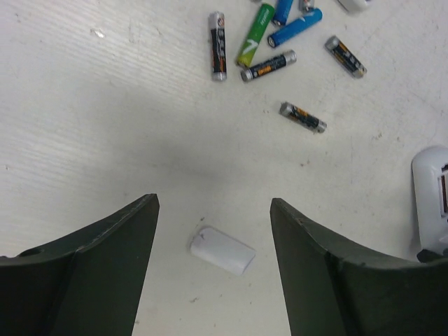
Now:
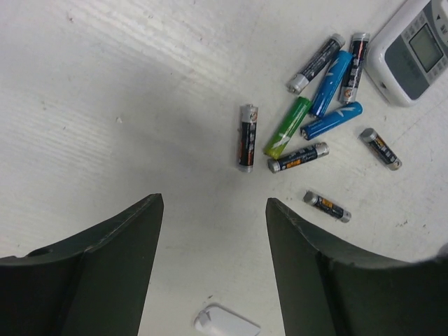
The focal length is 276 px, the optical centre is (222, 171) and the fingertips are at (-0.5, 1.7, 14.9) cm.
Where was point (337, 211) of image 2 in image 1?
[312, 120]
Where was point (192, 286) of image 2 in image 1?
[183, 208]
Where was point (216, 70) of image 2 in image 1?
out of view
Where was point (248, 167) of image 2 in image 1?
[221, 74]
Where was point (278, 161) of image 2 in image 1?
[250, 68]
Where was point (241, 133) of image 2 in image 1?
[211, 42]
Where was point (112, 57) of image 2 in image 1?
out of view
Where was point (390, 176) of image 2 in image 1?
[359, 87]
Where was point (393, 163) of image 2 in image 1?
[358, 69]
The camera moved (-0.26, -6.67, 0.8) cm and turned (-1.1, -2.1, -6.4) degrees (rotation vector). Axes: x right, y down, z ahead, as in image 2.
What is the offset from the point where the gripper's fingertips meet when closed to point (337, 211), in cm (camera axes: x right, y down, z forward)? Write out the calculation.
Same point in image 1: (312, 120)
Lens distortion: small
Without the rotation = (312, 120) rotated by (1.1, 2.1, 6.4) degrees = (329, 125)
Shift in y = 125 − 211 = -86 px
Pixels from centre = 125 − 171 = -46 px
Depth = (focal length × move down − pixels from centre × move ahead) / shift = (276 × (-6.67) − (-46) × 0.8) / (-86) = (-1840.92 − (-36.8)) / (-86) = -1804.12 / (-86) = 21.0 cm
Right of the camera = (x − centre x) × depth / focal length = (337 − 222) × 21.0 / 276 = 8.8 cm
Down from the camera = (y − centre y) × depth / focal length = (211 − 171) × 21.0 / 276 = 3.0 cm
Offset = (right, down, depth) − fingertips = (8.8, 3.0, 21.0) − (-0.5, 1.7, 14.9) = (9.3, 1.3, 6.1) cm
Between the fingers? no
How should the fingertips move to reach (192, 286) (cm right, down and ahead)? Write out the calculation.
Same point in image 1: (183, 208)
Lens distortion: small
Without the rotation = (183, 208) rotated by (1.1, 2.1, 6.4) degrees = (190, 198)
Shift in y = 198 − 286 = -88 px
Pixels from centre = 198 − 171 = 27 px
Depth = (focal length × move down − pixels from centre × move ahead) / shift = (276 × (-6.67) − 27 × 0.8) / (-88) = (-1840.92 − 21.6) / (-88) = -1862.52 / (-88) = 21.2 cm
Right of the camera = (x − centre x) × depth / focal length = (192 − 222) × 21.2 / 276 = -2.3 cm
Down from the camera = (y − centre y) × depth / focal length = (286 − 171) × 21.2 / 276 = 8.8 cm
Offset = (right, down, depth) − fingertips = (-2.3, 8.8, 21.2) − (-0.5, 1.7, 14.9) = (-1.8, 7.1, 6.3) cm
Between the fingers? no
